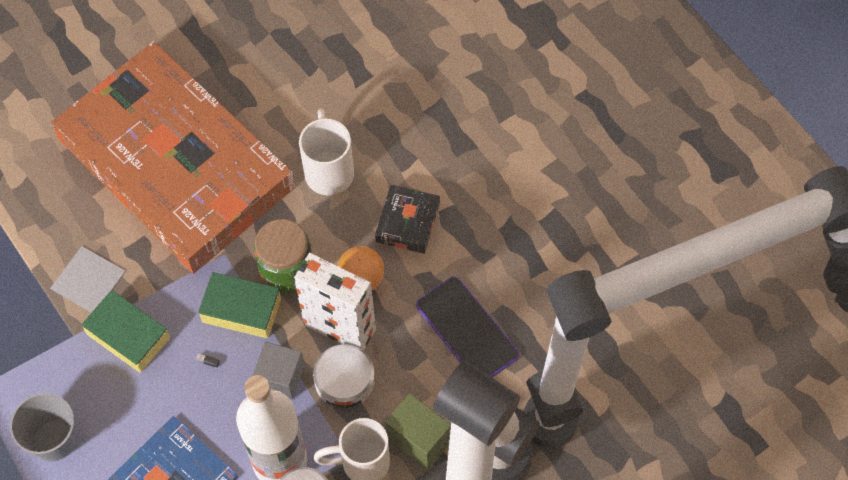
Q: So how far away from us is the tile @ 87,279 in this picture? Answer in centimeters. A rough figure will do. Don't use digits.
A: Two hundred thirty-eight centimetres
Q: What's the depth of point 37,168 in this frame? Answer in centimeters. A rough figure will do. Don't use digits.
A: Two hundred forty-six centimetres
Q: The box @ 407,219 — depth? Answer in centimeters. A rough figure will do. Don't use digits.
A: Two hundred thirty-eight centimetres
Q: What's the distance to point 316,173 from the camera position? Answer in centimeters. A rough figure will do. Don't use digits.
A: Two hundred thirty-seven centimetres
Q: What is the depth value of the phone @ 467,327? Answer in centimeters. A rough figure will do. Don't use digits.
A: Two hundred thirty-three centimetres
